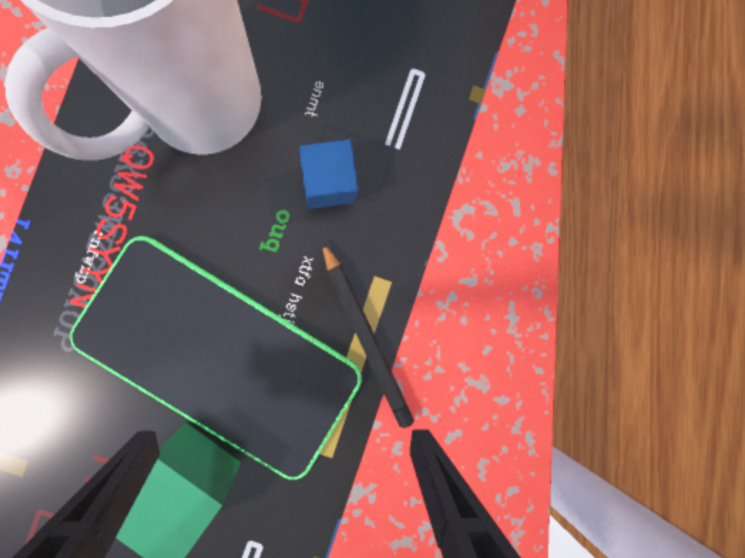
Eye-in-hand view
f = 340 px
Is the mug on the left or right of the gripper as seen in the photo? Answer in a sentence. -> In the photo, the mug is found to the left of the gripper.
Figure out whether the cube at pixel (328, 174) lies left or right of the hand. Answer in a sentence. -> With respect to the fingers, the cube at pixel (328, 174) is located on the right.
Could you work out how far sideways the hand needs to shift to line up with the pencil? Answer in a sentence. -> Laterally, the pencil lies away from the gripper tips by 3.7 cm to the right.
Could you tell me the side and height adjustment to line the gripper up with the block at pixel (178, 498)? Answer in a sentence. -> The in-plane displacement between the gripper axis and the block at pixel (178, 498) amounts to 5.4 cm to the left and 6.7 cm down.
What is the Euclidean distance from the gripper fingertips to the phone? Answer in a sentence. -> Measured at the fingertips, my distance to the phone is 9.9 cm.
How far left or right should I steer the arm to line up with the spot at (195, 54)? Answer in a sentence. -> The lateral move that lines the hand up with the spot at (195, 54) is 3.5 cm to the left.
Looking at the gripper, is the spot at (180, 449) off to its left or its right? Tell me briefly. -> Measured against the claw, the spot at (180, 449) lies left.
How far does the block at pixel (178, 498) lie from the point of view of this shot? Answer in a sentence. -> From the lens, the block at pixel (178, 498) is about 15.4 cm away.
